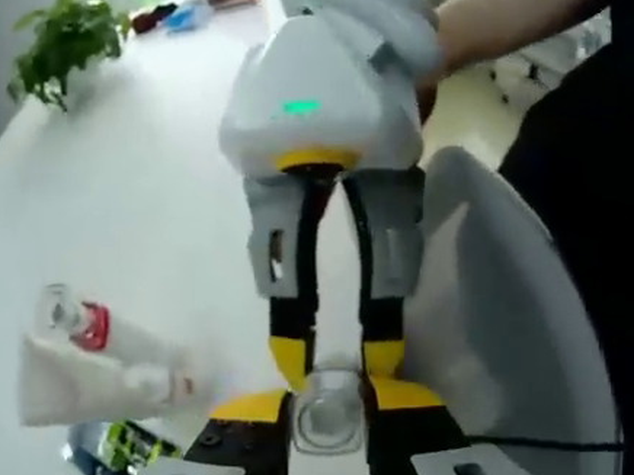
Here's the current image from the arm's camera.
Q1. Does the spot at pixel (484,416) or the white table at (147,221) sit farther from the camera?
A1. white table at (147,221)

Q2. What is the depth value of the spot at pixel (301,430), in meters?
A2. 0.102

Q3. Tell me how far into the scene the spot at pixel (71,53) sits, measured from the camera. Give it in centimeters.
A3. 47.2

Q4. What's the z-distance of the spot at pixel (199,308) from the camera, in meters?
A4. 0.326

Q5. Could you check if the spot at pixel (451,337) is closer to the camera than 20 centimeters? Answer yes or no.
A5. no

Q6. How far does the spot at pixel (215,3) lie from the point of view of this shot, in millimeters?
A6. 870

